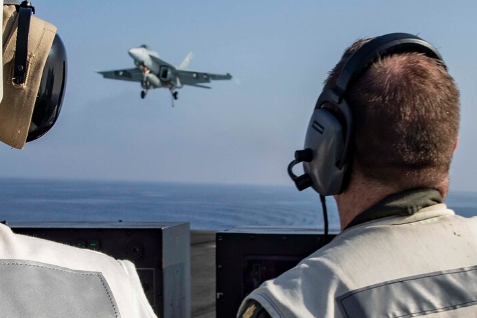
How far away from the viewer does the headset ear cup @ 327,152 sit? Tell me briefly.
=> From the lens, the headset ear cup @ 327,152 is about 39.7 inches away.
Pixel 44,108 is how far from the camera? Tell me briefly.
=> From the lens, pixel 44,108 is about 33.6 inches away.
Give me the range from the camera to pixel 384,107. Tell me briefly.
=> From the viewpoint of this photo, pixel 384,107 is 38.1 inches away.
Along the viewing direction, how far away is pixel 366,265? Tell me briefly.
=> The z-distance from the camera to pixel 366,265 is 36.2 inches.
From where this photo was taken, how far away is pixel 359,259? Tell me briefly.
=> Pixel 359,259 appears at a camera distance of 36.5 inches.
